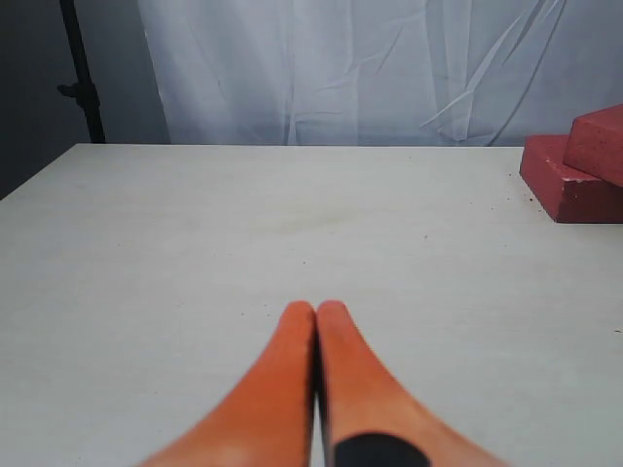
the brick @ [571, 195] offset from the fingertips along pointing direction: 353 mm
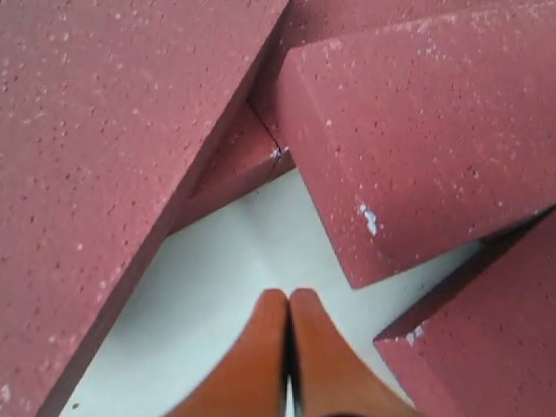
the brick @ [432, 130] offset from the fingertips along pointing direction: 114 mm
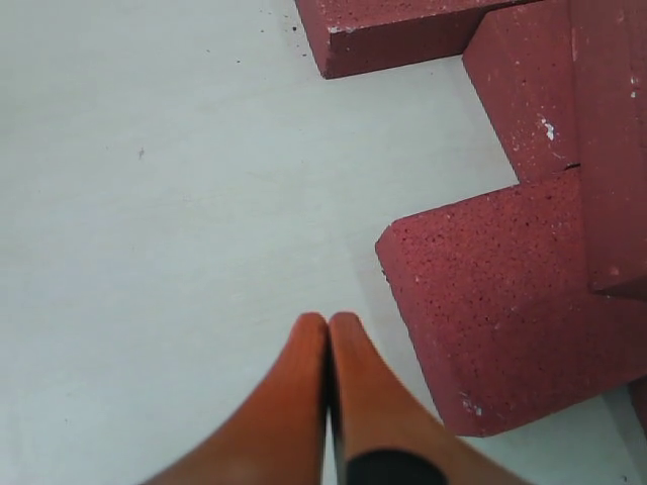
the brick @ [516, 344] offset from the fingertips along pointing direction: 121 mm
